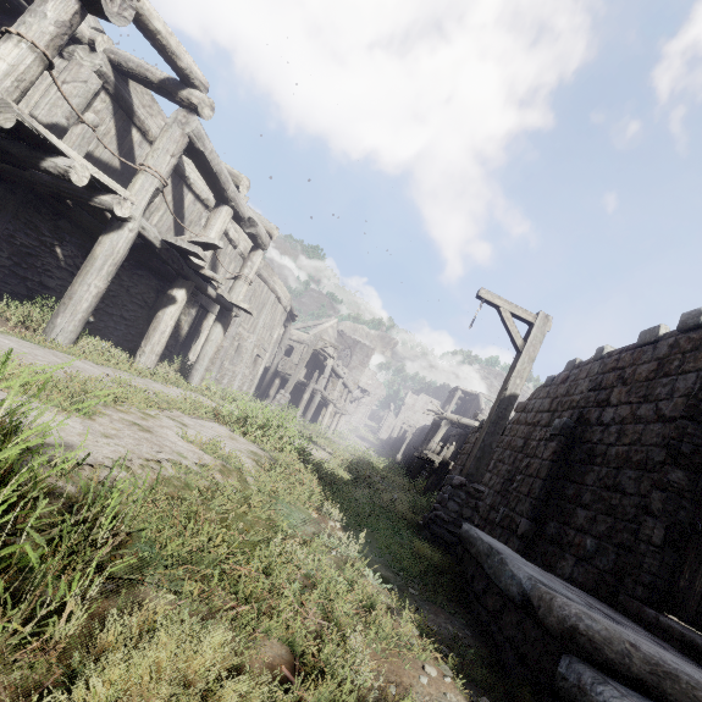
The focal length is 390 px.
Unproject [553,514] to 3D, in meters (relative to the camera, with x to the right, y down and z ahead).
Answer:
(4.01, 3.24, 7.46)

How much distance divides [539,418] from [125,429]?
32.5ft

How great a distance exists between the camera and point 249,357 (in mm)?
19337

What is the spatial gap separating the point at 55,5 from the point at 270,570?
697cm

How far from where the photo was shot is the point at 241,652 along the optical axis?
1693 mm

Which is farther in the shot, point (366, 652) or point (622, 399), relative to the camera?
point (622, 399)

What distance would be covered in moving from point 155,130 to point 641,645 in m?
11.9

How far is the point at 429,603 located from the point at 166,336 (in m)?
7.63

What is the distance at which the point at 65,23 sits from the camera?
5179mm

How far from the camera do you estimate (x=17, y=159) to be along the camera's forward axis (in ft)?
18.2

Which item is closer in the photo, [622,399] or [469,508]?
[469,508]

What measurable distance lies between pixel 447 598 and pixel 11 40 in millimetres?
8086

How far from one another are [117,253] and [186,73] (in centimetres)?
355

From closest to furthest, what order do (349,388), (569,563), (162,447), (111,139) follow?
1. (162,447)
2. (569,563)
3. (111,139)
4. (349,388)

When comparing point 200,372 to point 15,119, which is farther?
point 200,372

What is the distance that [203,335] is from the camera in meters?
14.7

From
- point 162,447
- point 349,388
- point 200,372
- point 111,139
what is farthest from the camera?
point 349,388

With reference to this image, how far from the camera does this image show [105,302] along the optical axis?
9.94 metres

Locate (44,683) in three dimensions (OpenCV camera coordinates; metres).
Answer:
(-0.96, 1.04, 1.22)

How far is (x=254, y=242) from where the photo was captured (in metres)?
11.4

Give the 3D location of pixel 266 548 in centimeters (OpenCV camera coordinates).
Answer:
(-60, 141, 275)

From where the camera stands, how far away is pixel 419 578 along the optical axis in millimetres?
4306

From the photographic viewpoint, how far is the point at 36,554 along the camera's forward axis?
3.64ft
